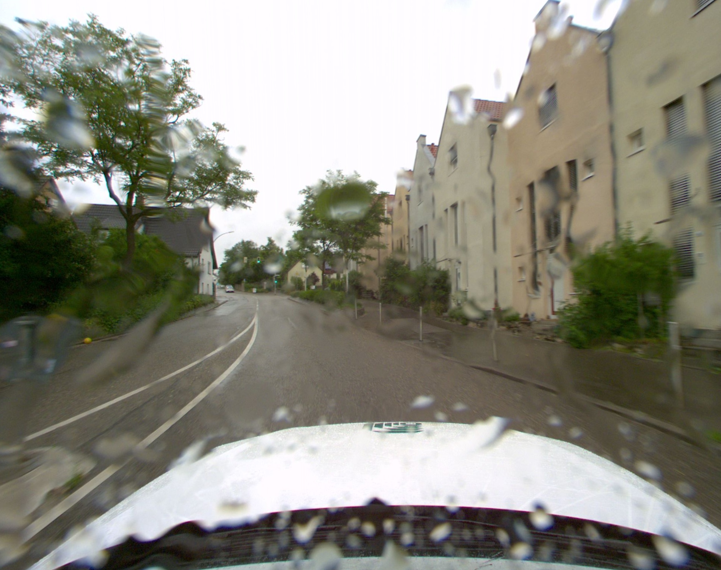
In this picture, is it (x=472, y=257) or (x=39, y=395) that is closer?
(x=39, y=395)

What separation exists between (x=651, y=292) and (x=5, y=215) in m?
18.6

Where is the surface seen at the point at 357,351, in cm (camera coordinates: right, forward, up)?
(-2, 876, -158)

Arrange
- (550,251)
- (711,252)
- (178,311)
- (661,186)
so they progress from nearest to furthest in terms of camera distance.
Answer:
(711,252), (661,186), (550,251), (178,311)

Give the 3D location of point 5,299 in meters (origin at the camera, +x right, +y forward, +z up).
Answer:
(-12.88, 14.32, -0.51)

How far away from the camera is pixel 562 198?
1086 cm

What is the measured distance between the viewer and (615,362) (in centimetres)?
721

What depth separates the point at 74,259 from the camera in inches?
567

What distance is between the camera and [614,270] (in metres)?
7.18

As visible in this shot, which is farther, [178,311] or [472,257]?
[178,311]

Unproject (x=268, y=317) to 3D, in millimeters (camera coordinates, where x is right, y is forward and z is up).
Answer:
(-4732, 19538, -1682)

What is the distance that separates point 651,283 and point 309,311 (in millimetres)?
17798

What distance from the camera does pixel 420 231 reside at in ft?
73.7

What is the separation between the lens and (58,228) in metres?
13.4

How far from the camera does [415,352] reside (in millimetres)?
8328

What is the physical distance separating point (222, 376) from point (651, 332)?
28.6 ft

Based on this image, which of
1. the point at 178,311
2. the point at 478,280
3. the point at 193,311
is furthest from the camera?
the point at 193,311

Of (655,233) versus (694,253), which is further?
(655,233)

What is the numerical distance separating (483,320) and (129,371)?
1026 centimetres

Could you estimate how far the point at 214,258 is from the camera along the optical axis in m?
41.8

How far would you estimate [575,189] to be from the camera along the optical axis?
34.7ft

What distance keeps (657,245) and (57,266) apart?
18662 millimetres

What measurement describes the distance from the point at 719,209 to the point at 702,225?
15.3 inches
